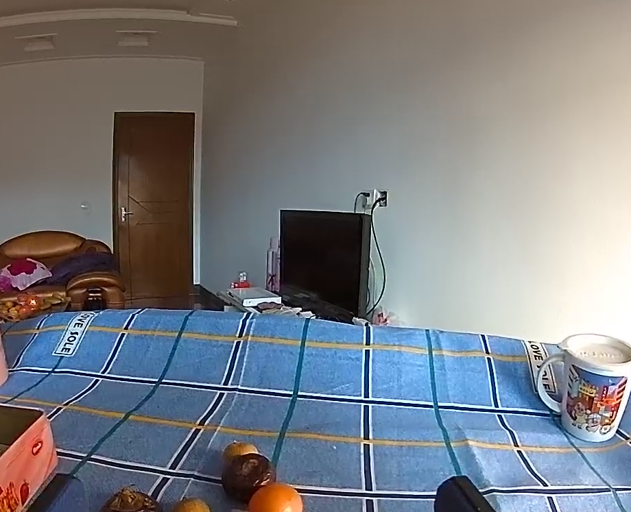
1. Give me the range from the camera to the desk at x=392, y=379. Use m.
0.46 m
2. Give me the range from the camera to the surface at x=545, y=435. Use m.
0.37 m
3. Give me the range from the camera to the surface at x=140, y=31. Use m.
3.42 m
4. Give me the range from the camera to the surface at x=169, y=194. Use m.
4.39 m
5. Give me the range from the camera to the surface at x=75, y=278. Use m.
3.04 m
